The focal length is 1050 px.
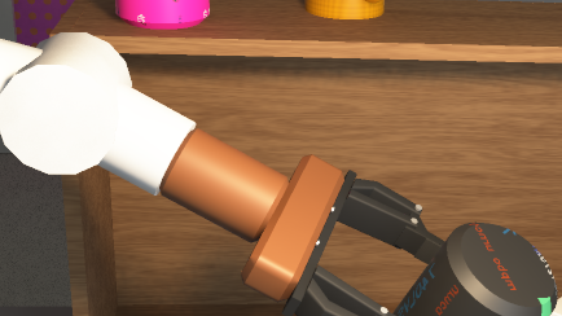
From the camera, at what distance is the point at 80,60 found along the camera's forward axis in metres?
0.603

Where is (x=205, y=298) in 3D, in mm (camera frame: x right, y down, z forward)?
(-74, 138, 1031)

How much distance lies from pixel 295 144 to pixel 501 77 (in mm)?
200

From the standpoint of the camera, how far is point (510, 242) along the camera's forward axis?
0.612 metres

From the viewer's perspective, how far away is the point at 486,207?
3.280 feet

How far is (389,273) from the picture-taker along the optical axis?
1.024 meters

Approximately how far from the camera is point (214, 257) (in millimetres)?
1015

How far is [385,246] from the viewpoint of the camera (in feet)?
3.325

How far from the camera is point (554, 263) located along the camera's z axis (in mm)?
1023

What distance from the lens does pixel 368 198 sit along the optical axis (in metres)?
0.653

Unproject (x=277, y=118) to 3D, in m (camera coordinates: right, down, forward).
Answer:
(-0.003, -0.036, 0.965)

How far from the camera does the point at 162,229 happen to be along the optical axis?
1.004m

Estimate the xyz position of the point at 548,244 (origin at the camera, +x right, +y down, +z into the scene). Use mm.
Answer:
(264, 85, 1015)
